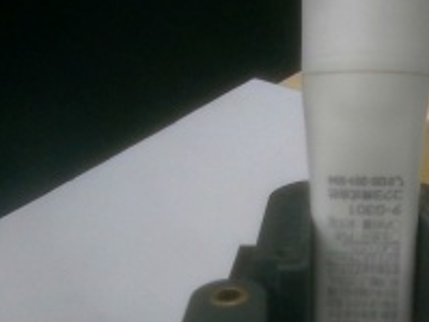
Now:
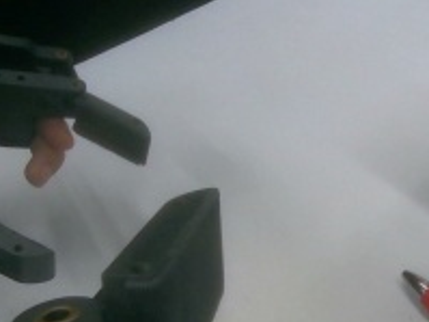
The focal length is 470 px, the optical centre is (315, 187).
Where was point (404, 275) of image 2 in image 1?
out of view
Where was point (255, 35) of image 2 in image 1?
[152, 196]
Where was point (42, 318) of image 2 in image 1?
on the gripper
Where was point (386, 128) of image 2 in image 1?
hidden
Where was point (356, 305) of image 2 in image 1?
out of view
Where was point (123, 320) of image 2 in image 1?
on the gripper
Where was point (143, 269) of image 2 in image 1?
on the gripper
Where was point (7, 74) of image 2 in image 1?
out of view
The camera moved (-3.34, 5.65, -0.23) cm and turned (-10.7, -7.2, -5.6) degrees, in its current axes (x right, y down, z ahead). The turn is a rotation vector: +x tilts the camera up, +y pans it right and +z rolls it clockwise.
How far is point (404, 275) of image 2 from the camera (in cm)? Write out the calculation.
In image 1: out of view, so can't triangulate
Depth ≈ 22.1 cm
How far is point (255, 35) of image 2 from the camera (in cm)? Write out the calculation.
In image 1: (152, 196)
Lens distortion: small
Without the rotation = (152, 196) rotated by (10.7, 7.2, 5.6) degrees = (218, 96)
Shift in y = 96 - 35 = 61 px
Pixels from centre = 96 - 187 = -91 px
Depth = (focal length × move down - pixels from centre × move ahead) / shift = (470 × 5.65 - (-91) × (-0.23)) / 61 = (2655.5 - 20.93) / 61 = 2634.57 / 61 = 43.2 cm
